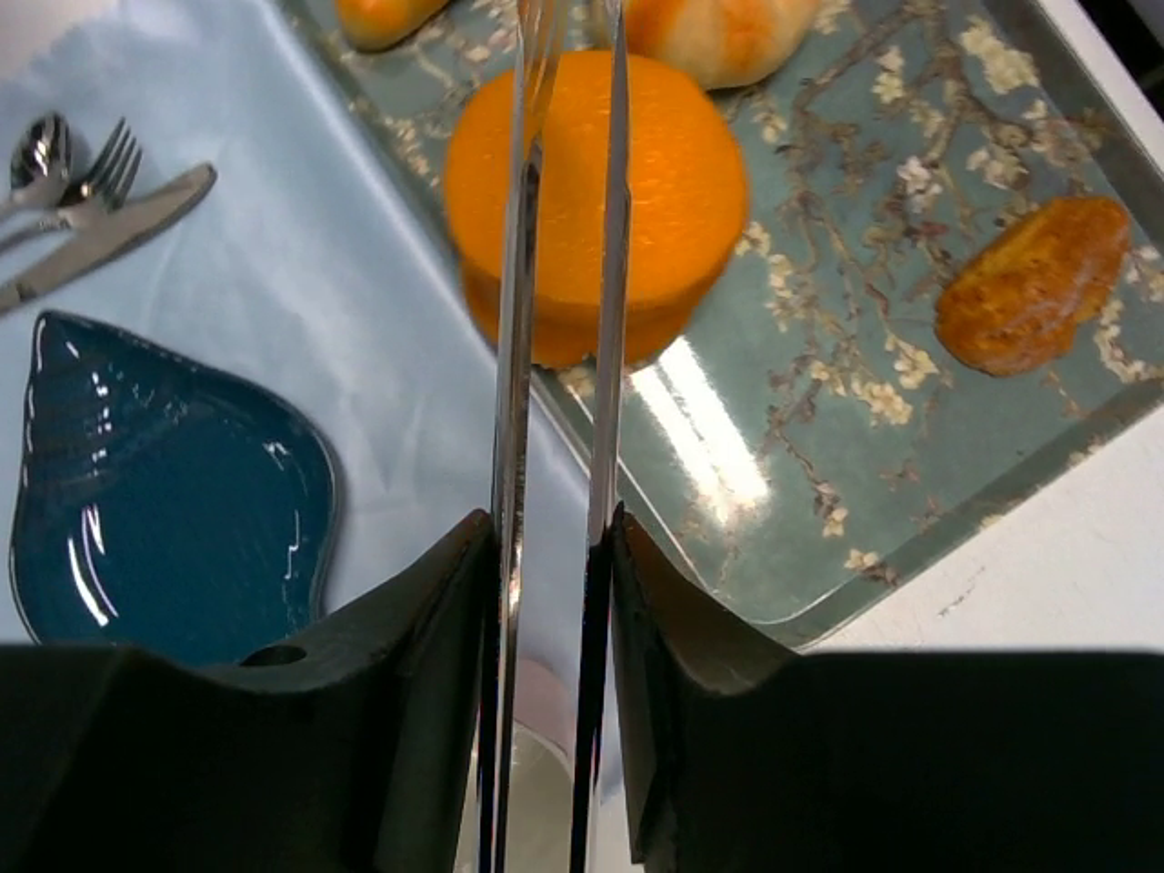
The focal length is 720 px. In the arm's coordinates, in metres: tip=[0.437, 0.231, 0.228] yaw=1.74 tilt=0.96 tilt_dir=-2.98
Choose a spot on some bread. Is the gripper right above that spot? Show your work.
Bread: at (1044, 277)
Spot straight below the gripper: (566, 511)
Gap right in the picture ~ 0.215 m
Gap up in the picture ~ 0.106 m
Picture right, in the arm's axes = (cos(yaw), sin(yaw)) = (cos(1.74), sin(1.74)) = (-0.168, 0.986)
Picture up, in the arm's axes = (-sin(yaw), cos(yaw)) = (-0.986, -0.168)
Move = gap right * picture right + gap up * picture up = 0.215 * (-0.168, 0.986) + 0.106 * (-0.986, -0.168) = (-0.141, 0.194) m
Target = tip + move = (0.437, 0.231) + (-0.141, 0.194) = (0.296, 0.425) m
Distance to move = sqrt((-0.141)**2 + 0.194**2) = 0.240 m
Lined up (within 0.02 m)? 0.240 >= 0.02, so no
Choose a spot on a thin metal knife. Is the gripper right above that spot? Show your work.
Thin metal knife: at (151, 213)
Spot straight below the gripper: (566, 511)
Gap right in the picture ~ -0.211 m
Gap up in the picture ~ 0.150 m
Picture right, in the arm's axes = (cos(yaw), sin(yaw)) = (cos(1.74), sin(1.74)) = (-0.168, 0.986)
Picture up, in the arm's axes = (-sin(yaw), cos(yaw)) = (-0.986, -0.168)
Move = gap right * picture right + gap up * picture up = -0.211 * (-0.168, 0.986) + 0.150 * (-0.986, -0.168) = (-0.112, -0.233) m
Target = tip + move = (0.437, 0.231) + (-0.112, -0.233) = (0.325, -0.002) m
Distance to move = sqrt((-0.112)**2 + (-0.233)**2) = 0.259 m
Lined up (within 0.02 m)? 0.259 >= 0.02, so no
